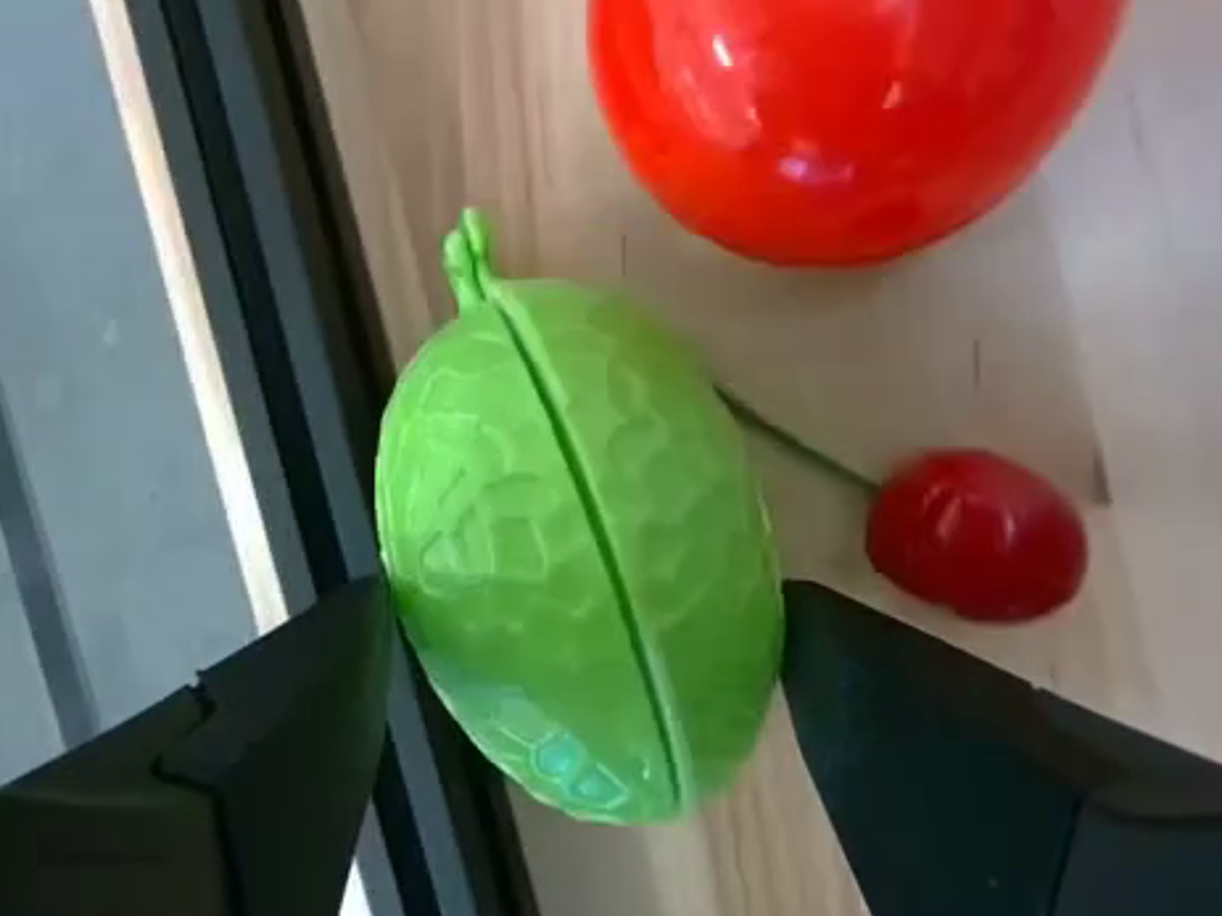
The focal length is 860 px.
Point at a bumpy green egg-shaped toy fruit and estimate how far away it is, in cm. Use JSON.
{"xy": [574, 526], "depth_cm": 8.7}
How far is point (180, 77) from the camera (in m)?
0.139
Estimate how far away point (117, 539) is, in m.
1.280
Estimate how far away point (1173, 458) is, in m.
0.109
